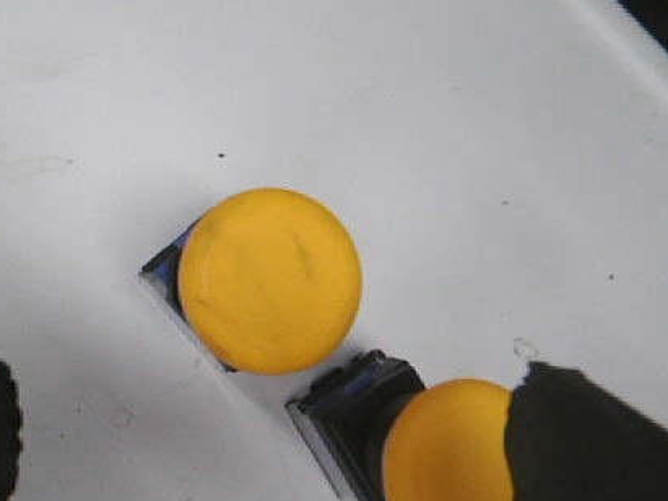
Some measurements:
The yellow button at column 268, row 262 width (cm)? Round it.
around 4 cm
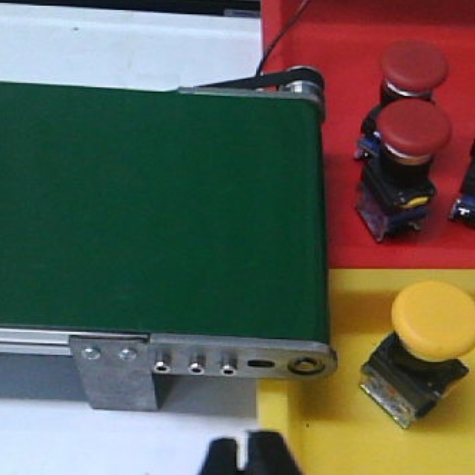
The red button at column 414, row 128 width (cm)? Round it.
around 4 cm
